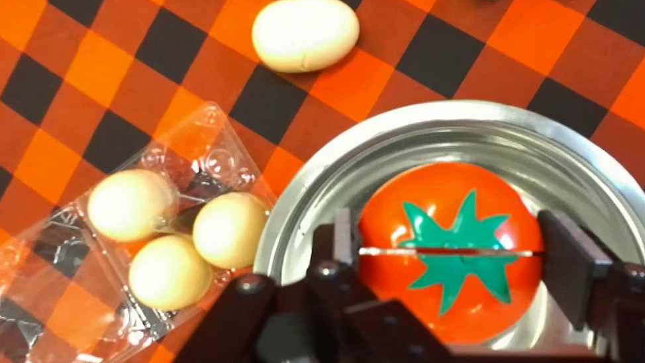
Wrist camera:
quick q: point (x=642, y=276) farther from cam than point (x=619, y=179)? nope
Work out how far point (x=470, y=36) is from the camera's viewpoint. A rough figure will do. 12 inches
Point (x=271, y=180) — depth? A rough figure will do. 13 inches
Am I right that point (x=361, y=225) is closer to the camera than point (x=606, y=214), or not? yep
